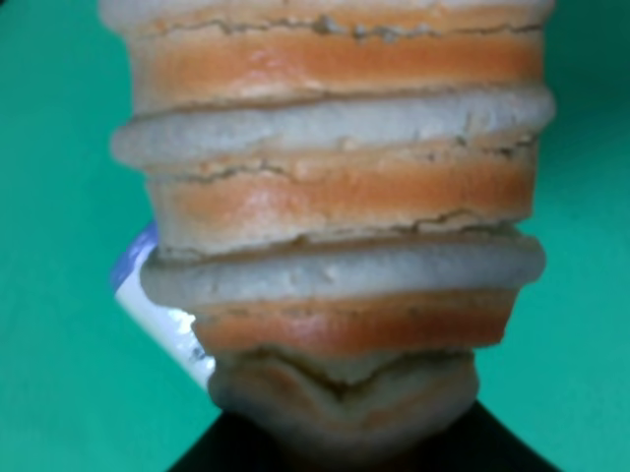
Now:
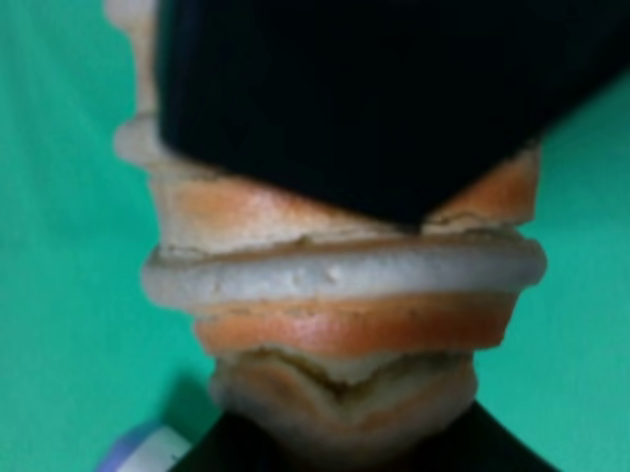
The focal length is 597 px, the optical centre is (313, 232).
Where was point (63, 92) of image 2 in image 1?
out of view
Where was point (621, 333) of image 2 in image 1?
out of view
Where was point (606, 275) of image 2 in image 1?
out of view
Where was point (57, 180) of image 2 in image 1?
out of view
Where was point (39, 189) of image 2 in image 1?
out of view
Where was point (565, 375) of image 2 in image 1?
out of view
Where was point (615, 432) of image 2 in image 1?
out of view
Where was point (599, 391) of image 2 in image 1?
out of view
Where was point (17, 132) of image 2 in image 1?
out of view
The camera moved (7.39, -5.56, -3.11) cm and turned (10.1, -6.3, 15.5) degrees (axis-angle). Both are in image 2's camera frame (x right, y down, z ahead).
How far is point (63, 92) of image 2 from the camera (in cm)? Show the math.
In image 1: out of view, so can't triangulate
Depth ≈ 32.5 cm
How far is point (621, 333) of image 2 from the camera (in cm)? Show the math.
In image 1: out of view, so can't triangulate
Depth ≈ 28.9 cm
